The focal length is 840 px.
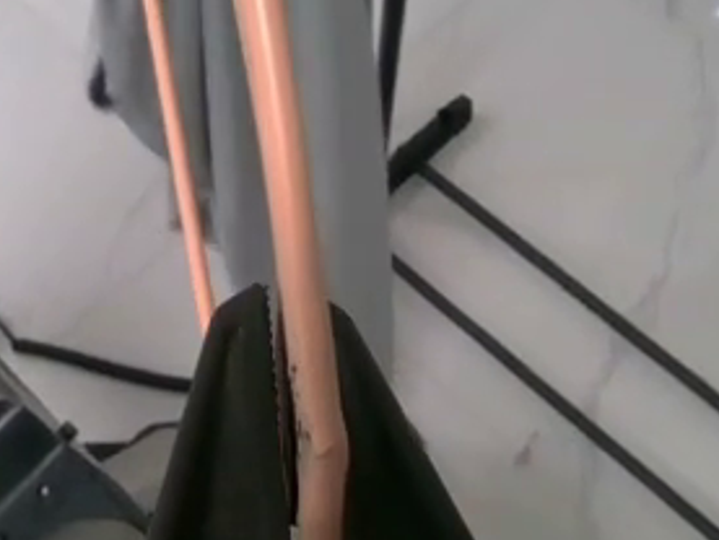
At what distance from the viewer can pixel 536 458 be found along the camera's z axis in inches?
45.16

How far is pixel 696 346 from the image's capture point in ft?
4.050

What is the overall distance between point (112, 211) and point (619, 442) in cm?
79.0

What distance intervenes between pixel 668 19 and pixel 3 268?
1.112 meters

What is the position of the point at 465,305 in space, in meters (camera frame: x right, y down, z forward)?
(0.143, 0.051, 1.239)

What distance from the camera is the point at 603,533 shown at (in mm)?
1112

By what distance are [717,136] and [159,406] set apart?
91.7 centimetres

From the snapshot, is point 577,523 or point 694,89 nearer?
point 577,523

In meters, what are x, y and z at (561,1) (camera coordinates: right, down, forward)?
(0.315, -0.431, 1.476)

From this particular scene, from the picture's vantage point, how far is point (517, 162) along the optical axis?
4.430 feet

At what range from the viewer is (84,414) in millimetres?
1136

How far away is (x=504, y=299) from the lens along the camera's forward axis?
1246 millimetres

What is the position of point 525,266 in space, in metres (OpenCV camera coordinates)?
(0.229, -0.003, 1.271)

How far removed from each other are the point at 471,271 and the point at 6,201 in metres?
0.718

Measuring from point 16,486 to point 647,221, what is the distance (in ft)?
3.597

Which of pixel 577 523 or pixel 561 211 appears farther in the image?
pixel 561 211

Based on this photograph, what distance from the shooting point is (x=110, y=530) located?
39.3 centimetres

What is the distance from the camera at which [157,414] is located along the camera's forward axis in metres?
1.141

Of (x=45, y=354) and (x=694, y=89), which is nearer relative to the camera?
(x=45, y=354)

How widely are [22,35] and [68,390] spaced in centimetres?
66.0

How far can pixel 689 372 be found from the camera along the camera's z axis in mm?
1208
